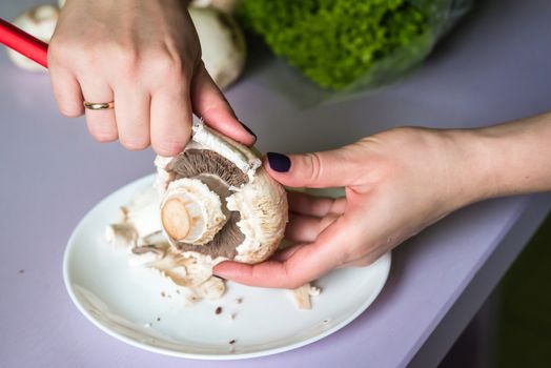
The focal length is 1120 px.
Operator: what depth is the white plate at
(in meters)
Robot: around 0.723 meters
